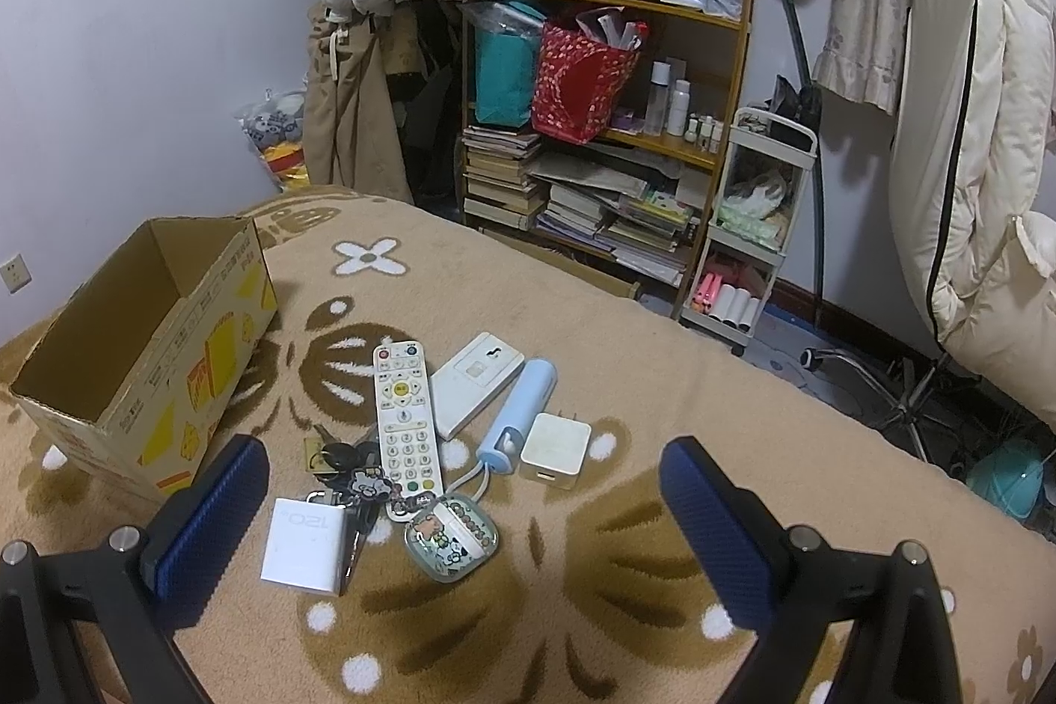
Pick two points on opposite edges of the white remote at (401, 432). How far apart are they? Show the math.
True size ≈ 4.2 cm
Edge pixels: (379, 435), (434, 428)
Apparent size = √((434 - 379)² + (435 - 428)²) = 55 px
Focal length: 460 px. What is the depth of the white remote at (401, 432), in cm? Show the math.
Distance = focal length × true size / apparent size = 460 × 4.2 / 55 = 35.1 cm
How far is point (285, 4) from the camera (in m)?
1.15
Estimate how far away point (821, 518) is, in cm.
27.5
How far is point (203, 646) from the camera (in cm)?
21.0
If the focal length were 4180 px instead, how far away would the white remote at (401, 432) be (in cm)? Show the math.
Distance = focal length × true size / apparent size = 4180 × 4.2 / 55 = 319.2 cm
